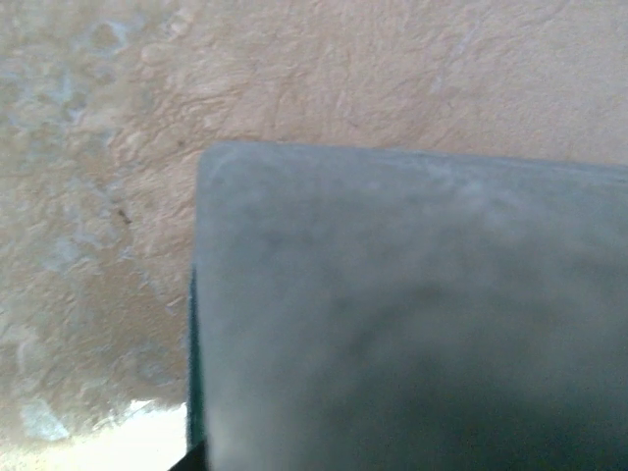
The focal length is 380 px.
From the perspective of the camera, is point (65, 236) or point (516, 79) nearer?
point (65, 236)

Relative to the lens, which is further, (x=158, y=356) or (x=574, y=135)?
(x=574, y=135)

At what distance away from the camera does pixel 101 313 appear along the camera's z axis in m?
0.082

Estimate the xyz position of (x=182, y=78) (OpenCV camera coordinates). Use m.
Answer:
(-0.026, -0.031, 0.075)

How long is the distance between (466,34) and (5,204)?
0.347 feet

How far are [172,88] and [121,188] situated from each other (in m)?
0.022

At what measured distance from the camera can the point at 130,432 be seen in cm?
9.1

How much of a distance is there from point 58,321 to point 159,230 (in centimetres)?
2.8

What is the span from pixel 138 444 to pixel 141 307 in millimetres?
36

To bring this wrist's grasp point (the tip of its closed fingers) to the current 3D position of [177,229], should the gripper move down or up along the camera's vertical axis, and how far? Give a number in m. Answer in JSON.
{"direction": "up", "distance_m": 0.035}

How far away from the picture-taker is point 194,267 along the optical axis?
3.36 inches

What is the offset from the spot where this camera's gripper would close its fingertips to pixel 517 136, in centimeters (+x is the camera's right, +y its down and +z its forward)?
(5.4, -6.1, 0.8)

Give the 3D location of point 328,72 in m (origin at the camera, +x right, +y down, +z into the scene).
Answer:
(0.003, -0.036, 0.084)

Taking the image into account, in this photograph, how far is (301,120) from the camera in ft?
0.278

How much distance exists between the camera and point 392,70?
0.088 m

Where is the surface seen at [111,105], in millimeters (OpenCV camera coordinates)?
(-39, -25, 73)

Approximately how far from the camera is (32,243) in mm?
75

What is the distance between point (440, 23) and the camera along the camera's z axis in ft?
0.291

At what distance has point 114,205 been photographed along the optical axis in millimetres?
77

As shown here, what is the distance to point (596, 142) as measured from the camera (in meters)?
0.113

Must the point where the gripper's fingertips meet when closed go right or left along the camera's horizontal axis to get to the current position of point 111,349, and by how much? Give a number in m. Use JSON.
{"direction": "left", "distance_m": 0.047}

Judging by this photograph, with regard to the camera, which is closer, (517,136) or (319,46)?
(319,46)

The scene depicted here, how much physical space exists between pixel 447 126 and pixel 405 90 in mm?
15

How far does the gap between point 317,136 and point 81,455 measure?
92 millimetres

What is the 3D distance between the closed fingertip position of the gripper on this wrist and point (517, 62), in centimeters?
9.4
